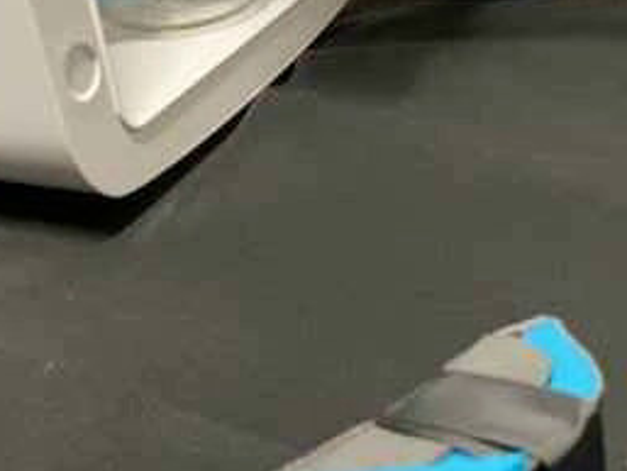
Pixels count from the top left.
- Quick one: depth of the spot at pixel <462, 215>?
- It's roughly 14.5 in from the lens.
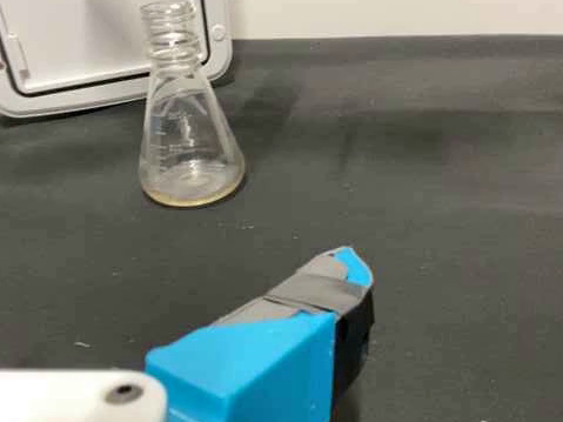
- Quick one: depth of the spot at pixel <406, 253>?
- It's roughly 12.3 in from the lens.
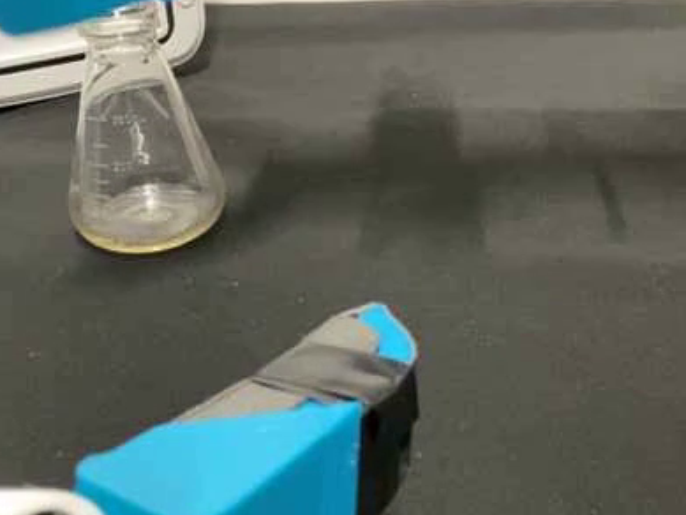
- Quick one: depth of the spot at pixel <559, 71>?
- It's roughly 22.6 in from the lens.
